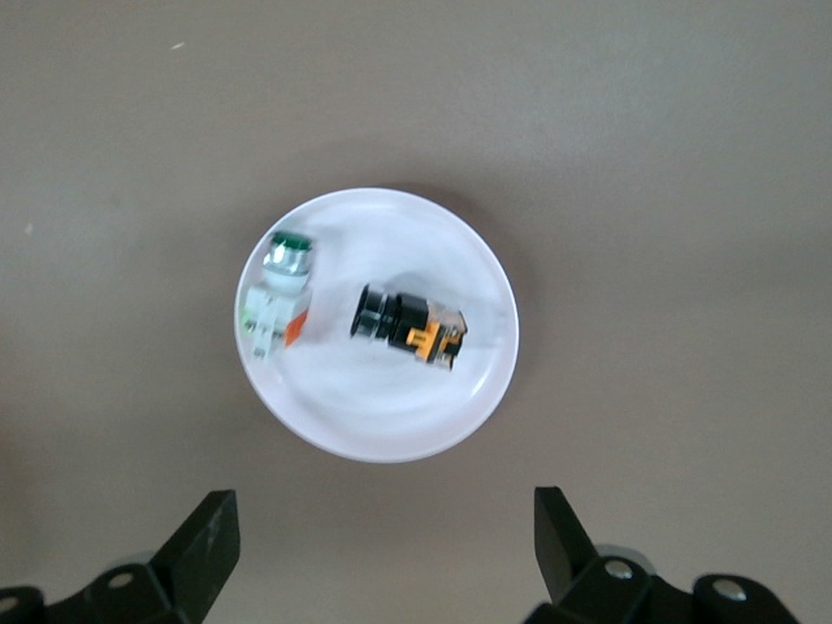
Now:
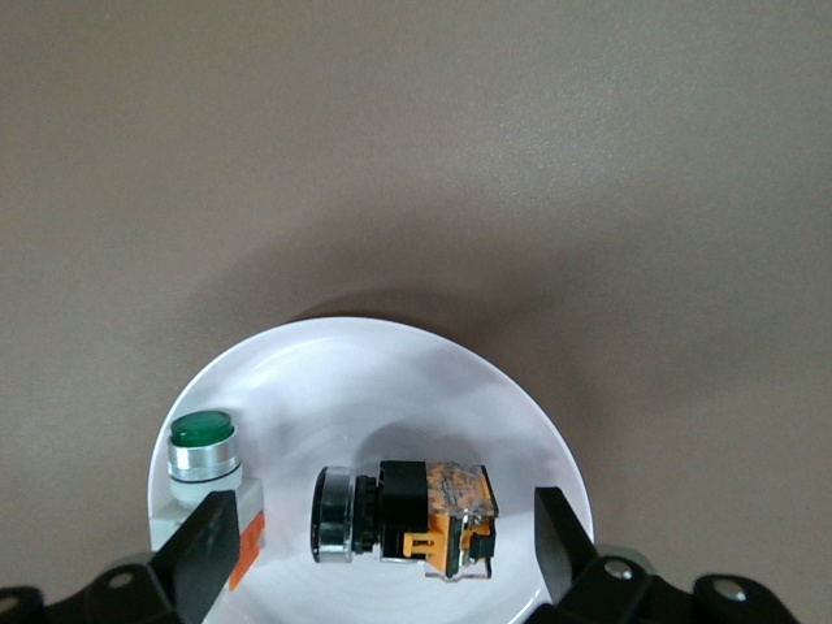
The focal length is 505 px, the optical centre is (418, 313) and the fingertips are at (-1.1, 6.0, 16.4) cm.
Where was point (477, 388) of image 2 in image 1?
[471, 261]
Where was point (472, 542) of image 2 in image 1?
[447, 346]
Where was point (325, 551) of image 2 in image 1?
[360, 331]
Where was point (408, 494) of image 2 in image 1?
[417, 308]
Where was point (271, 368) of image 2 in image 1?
[341, 216]
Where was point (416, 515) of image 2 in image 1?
[420, 321]
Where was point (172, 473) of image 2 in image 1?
[266, 265]
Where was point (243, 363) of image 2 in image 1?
[325, 208]
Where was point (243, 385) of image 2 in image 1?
[320, 223]
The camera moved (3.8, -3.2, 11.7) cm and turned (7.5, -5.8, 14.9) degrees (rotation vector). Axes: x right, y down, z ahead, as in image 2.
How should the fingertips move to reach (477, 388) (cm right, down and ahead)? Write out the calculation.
Match in image 1: (471, 261)
Lens distortion: small
Without the rotation = (471, 261) rotated by (-7.5, 5.8, -14.9) degrees = (516, 308)
Parallax in y = 308 - 388 = -80 px
Pixels from centre = 308 - 313 = -5 px
Depth = (focal length × move down - pixels from centre × move ahead) / parallax = (505 × (-3.2) - (-5) × 11.7) / (-80) = (-1616 - (-58.5)) / (-80) = -1557.5 / (-80) = 19.5 cm
Right of the camera = (x - centre x) × depth / focal length = (477 - 418) × 19.5 / 505 = 2.3 cm
Down from the camera = (y - centre y) × depth / focal length = (388 - 313) × 19.5 / 505 = 2.9 cm
From the fingertips = (right, down, depth) - fingertips = (2.3, 2.9, 19.5) - (-1.1, 6.0, 16.4) = (3.4, -3.1, 3.1) cm
Would closing now pinch that exact spot? no
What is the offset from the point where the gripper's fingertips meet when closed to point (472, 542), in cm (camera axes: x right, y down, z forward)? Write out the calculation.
Match in image 1: (447, 346)
Lens distortion: small
Without the rotation = (447, 346) rotated by (-7.5, 5.8, -14.9) degrees = (516, 398)
Parallax in y = 398 - 542 = -144 px
Pixels from centre = 398 - 313 = 85 px
Depth = (focal length × move down - pixels from centre × move ahead) / parallax = (505 × (-3.2) - 85 × 11.7) / (-144) = (-1616 - 994.5) / (-144) = -2610.5 / (-144) = 18.1 cm
Right of the camera = (x - centre x) × depth / focal length = (472 - 418) × 18.1 / 505 = 1.9 cm
Down from the camera = (y - centre y) × depth / focal length = (542 - 313) × 18.1 / 505 = 8.2 cm
From the fingertips = (right, down, depth) - fingertips = (1.9, 8.2, 18.1) - (-1.1, 6.0, 16.4) = (3.0, 2.2, 1.7) cm
Would closing now pinch that exact spot? no
